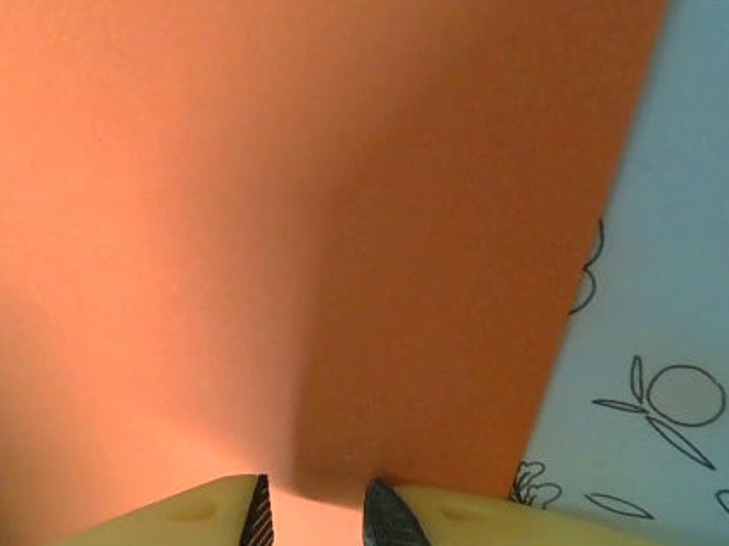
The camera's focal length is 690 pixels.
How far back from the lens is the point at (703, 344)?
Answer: 6.6 cm
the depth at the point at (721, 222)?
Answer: 6.2 cm
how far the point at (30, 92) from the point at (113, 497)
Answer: 7.1 cm
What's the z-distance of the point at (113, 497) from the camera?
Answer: 12.1 cm
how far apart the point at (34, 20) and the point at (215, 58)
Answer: 3.0 cm
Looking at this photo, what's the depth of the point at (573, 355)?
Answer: 7.2 cm
